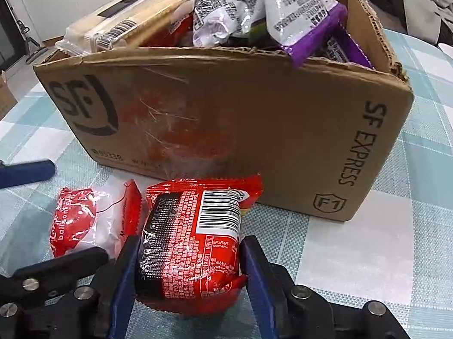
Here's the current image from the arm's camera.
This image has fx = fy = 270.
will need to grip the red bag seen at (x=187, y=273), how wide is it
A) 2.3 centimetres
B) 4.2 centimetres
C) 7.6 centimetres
B
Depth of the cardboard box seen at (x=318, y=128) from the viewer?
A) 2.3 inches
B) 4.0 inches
B
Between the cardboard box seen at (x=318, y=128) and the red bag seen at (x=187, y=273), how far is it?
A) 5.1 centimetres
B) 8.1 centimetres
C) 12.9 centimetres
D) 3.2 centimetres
B
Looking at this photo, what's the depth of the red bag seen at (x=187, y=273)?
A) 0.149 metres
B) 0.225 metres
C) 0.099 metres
C
